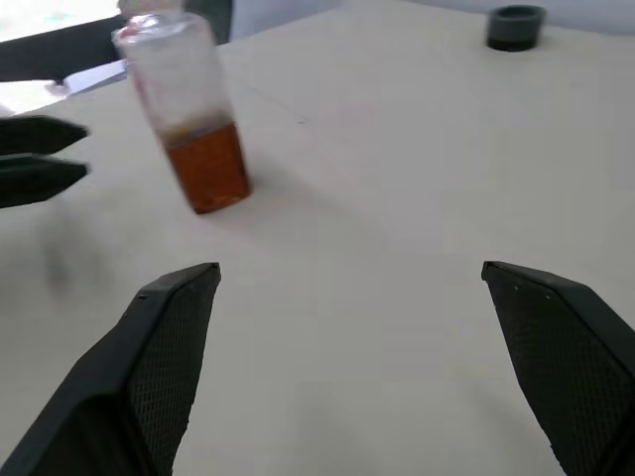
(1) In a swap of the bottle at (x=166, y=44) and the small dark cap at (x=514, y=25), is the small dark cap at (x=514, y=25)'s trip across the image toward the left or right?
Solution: Left
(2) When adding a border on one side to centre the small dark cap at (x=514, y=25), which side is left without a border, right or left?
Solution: Left
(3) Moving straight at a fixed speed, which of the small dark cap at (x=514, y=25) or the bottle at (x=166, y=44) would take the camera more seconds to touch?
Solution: The small dark cap
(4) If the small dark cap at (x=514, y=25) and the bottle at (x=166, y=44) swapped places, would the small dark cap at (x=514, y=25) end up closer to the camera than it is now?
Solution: Yes
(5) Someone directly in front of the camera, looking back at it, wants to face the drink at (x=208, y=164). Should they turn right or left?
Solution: Right
